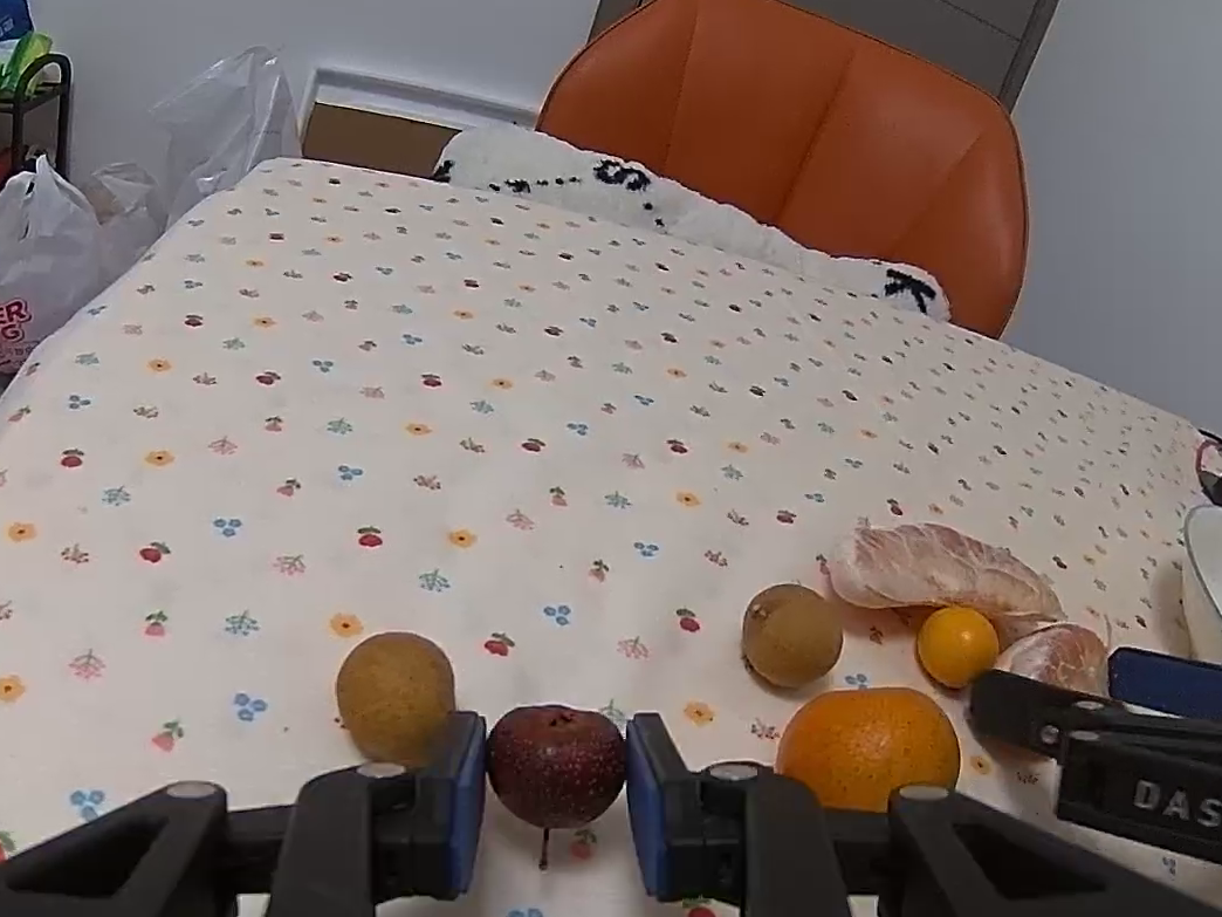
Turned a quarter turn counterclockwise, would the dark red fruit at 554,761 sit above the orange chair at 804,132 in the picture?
No
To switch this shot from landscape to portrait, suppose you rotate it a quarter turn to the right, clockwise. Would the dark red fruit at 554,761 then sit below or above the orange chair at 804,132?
Above
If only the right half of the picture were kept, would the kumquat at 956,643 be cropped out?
No
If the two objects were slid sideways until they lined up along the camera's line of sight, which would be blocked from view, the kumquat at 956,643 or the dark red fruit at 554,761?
The kumquat
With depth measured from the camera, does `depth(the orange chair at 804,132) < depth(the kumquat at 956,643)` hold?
No
